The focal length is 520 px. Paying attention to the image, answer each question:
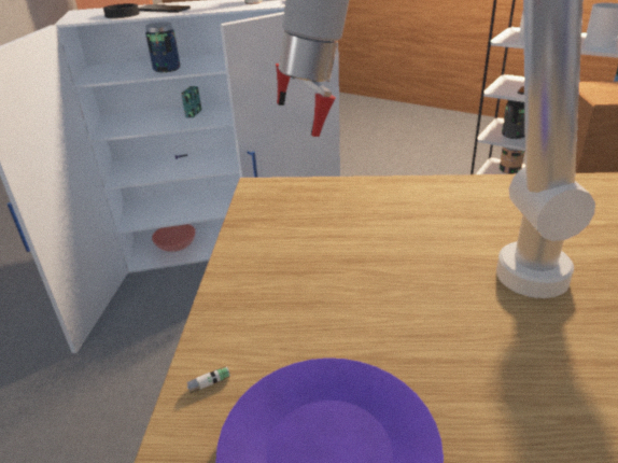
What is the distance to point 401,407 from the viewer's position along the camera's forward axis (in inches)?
22.59

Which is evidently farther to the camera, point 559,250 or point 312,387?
point 559,250

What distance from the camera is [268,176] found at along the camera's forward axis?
5.277 ft

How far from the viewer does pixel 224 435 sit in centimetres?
54.7

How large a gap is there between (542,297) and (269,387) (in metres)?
0.402

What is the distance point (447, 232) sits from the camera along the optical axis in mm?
885

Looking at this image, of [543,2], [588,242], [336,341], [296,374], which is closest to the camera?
[543,2]

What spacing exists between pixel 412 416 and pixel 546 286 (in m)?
0.293

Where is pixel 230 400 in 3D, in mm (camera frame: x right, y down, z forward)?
(-91, 197, 611)

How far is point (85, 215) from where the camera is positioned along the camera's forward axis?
157.2cm

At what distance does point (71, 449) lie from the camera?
1.273 meters

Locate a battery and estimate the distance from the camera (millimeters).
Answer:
[208,379], 622 millimeters

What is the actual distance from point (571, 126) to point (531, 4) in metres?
0.152

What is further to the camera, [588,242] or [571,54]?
[588,242]

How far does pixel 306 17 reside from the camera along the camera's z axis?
1.693 ft

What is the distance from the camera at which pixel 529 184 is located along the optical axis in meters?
0.679

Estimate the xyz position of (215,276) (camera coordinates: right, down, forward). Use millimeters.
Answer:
(-145, 69, 811)

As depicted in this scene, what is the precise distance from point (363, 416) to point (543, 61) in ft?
1.448
